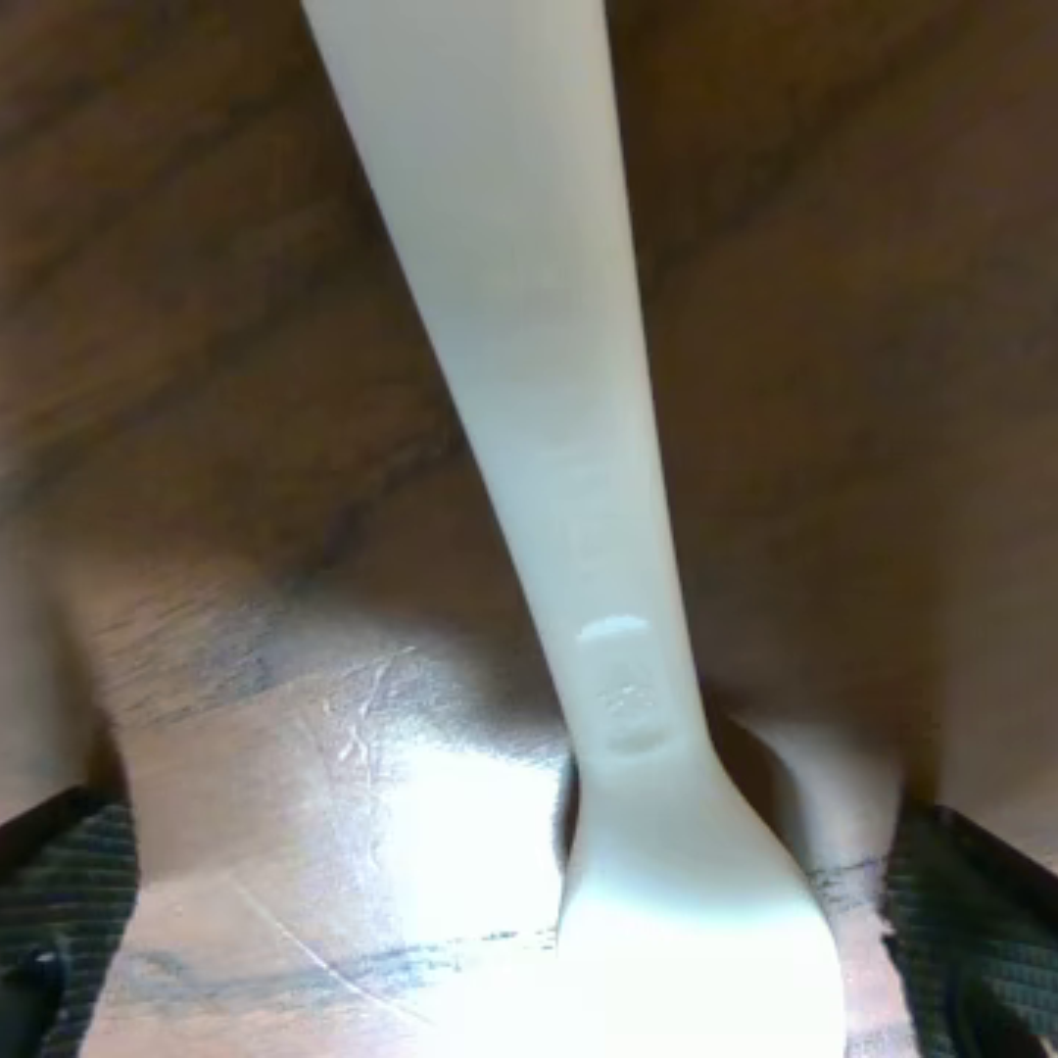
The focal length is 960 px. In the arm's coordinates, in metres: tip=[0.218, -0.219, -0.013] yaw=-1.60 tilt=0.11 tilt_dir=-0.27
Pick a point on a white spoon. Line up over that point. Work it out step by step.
White spoon: pixel (697, 953)
Where the gripper would land: (500, 871)
Gap right in the image ~ 0.018 m
Gap up in the image ~ -0.002 m
Image right, in the arm's axes = (cos(yaw), sin(yaw)) = (cos(-1.60), sin(-1.60)) = (-0.029, -1.000)
Image up, in the arm's axes = (-sin(yaw), cos(yaw)) = (1.000, -0.029)
Move = gap right * image right + gap up * image up = 0.018 * (-0.029, -1.000) + (-0.002) * (1.000, -0.029) = (-0.003, -0.018) m
Goal = tip + move = (0.218, -0.219) + (-0.003, -0.018) = (0.215, -0.237) m
Length of the move = sqrt((-0.003)**2 + (-0.018)**2) = 0.018 m
Lined up before moving (within 0.02 m)? 0.018 < 0.02, so yes
